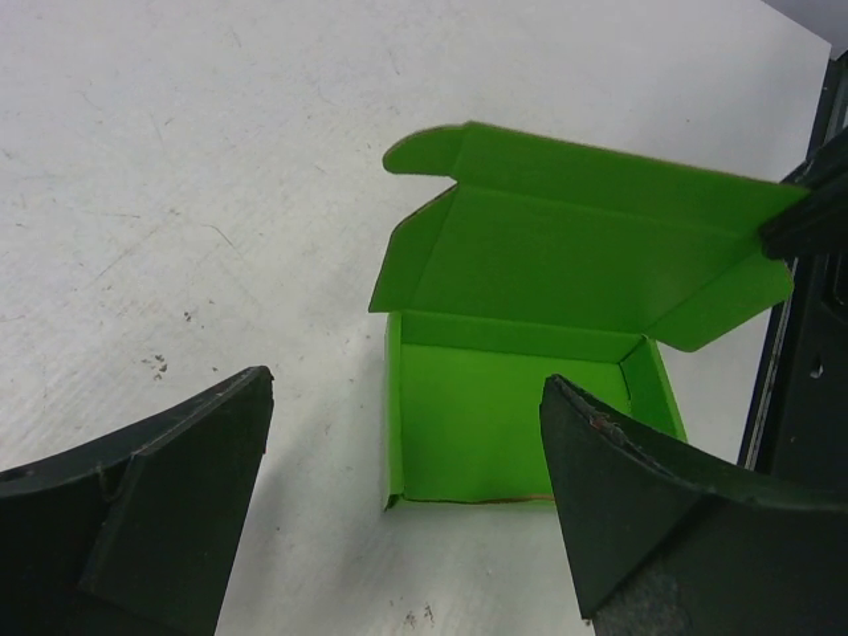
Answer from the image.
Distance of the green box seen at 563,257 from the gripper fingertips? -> about 8.1 centimeters
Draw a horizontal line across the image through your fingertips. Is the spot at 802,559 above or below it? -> below
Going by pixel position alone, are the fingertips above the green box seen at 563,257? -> no
